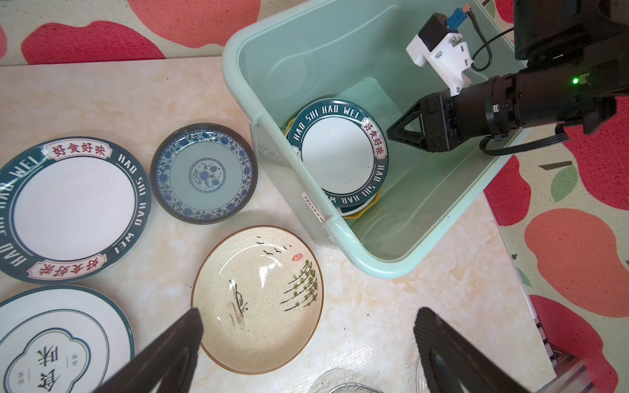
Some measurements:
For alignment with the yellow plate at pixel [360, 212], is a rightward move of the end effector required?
Yes
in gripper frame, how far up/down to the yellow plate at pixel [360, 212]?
Down 0.106 metres
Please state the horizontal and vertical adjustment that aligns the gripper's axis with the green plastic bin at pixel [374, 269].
Right 0.055 metres / down 0.047 metres
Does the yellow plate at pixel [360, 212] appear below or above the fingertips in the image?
Above
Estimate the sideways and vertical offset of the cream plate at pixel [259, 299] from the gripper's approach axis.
Left 0.072 metres / down 0.190 metres
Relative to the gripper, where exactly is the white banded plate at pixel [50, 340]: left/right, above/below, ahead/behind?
Left 0.308 metres / down 0.179 metres / forward 0.104 metres
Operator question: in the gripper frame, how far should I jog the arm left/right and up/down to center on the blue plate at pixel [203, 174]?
Left 0.164 metres / down 0.044 metres
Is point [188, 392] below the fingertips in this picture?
Yes
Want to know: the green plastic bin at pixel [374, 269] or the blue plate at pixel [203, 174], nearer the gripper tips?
The green plastic bin
